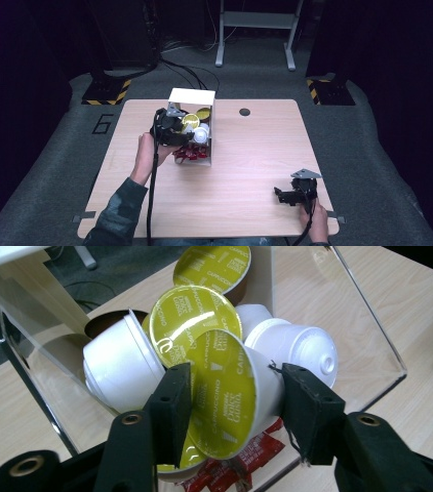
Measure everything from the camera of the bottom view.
In this photo, of the red packets near <242, 464> and the spot at pixel <394, 335>, the one closer to the camera is the red packets near <242, 464>.
The distance separating the spot at pixel <347, 264> and the red packets near <242, 464> is roughly 428 millimeters.
The depth at the spot at pixel <220, 477> is 182 millimeters.
Judging by eye, the spot at pixel <195, 267> is 144 millimeters from the camera.
The z-distance from the camera to the spot at pixel <347, 264> is 418 millimeters.
Of the spot at pixel <392, 301> and the spot at pixel <177, 324>, the shallower in depth is the spot at pixel <177, 324>.
Judging by eye, the spot at pixel <307, 261> is 428 millimeters from the camera.
The direct distance between the spot at pixel <195, 267> and the spot at pixel <392, 301> works out to 383 millimeters.
